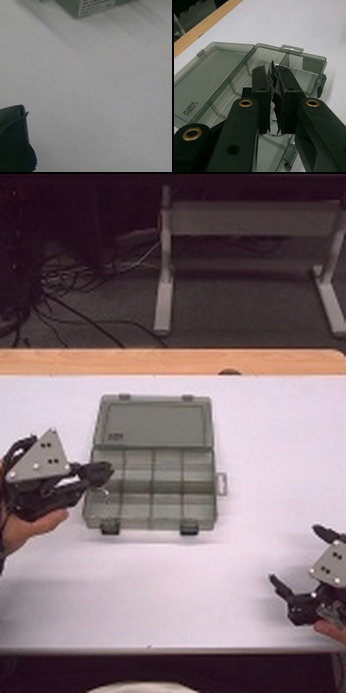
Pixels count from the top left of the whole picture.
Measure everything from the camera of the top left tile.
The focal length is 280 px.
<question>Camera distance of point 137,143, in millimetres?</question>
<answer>Roughly 140 mm.</answer>
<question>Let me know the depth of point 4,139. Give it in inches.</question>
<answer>Roughly 3 in.</answer>
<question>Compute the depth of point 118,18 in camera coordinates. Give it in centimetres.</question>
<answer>Roughly 21 cm.</answer>
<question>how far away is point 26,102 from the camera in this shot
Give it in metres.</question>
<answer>Roughly 0.14 m.</answer>
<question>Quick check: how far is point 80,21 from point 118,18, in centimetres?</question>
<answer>Roughly 3 cm.</answer>
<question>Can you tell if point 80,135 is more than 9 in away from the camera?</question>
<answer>Nope.</answer>
